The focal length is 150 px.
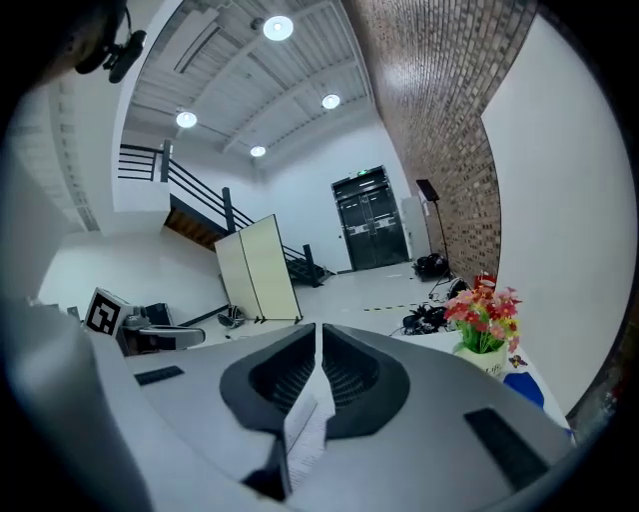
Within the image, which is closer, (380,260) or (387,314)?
(387,314)

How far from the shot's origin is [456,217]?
1.66 metres

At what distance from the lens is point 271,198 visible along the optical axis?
6.19m

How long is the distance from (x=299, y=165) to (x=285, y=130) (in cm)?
158.4

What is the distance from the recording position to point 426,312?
4.777 ft

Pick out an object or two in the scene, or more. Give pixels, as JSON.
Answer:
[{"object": "page", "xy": [305, 437]}]

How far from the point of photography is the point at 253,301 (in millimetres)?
2764

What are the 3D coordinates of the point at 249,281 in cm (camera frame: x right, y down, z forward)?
(-136.5, 57.0, 272.2)

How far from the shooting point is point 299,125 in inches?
193.52

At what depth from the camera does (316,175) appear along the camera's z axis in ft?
17.54

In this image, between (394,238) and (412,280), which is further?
(394,238)

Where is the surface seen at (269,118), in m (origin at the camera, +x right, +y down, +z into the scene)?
(-1.800, -4.733, 4.156)

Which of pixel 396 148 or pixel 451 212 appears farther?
pixel 396 148

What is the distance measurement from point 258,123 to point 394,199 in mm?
5477

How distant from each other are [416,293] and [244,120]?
688.3cm

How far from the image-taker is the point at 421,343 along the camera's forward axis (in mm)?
349

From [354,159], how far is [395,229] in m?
2.80

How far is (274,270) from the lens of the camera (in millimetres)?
2463
